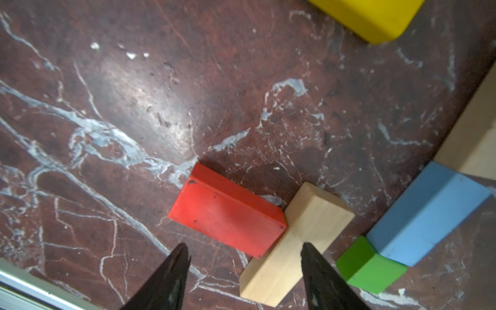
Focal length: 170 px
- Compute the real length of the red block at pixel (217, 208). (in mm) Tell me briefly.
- Roughly 60 mm at its longest.
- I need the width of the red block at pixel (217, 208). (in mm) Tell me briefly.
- Looks like 32 mm.
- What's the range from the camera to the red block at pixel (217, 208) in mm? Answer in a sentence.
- The camera is 93 mm from the red block at pixel (217, 208).
